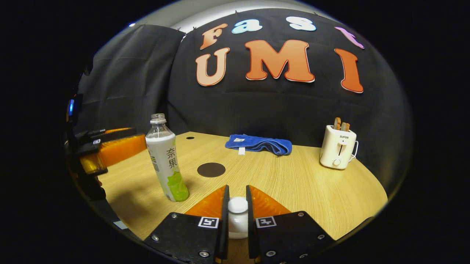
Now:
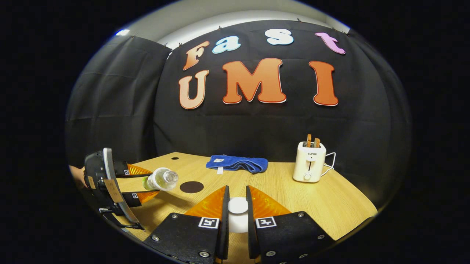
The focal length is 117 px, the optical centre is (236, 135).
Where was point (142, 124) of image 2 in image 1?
[155, 104]
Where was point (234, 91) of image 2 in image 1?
[258, 67]
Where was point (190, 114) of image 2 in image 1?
[208, 91]
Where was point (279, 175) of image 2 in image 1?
[305, 159]
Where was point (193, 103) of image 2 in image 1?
[212, 80]
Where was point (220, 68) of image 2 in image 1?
[242, 46]
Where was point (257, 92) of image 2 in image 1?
[284, 70]
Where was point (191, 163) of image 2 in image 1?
[209, 143]
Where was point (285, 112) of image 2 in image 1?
[313, 93]
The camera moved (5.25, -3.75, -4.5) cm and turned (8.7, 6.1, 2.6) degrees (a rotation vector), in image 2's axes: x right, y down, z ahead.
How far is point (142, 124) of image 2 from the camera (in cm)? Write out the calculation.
Same point in image 1: (155, 104)
Lens distortion: too large to triangulate
Depth by eye ≈ 74.2 cm
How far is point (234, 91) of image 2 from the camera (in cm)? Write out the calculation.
Same point in image 1: (258, 67)
Lens distortion: too large to triangulate
Depth by eye ≈ 58.6 cm
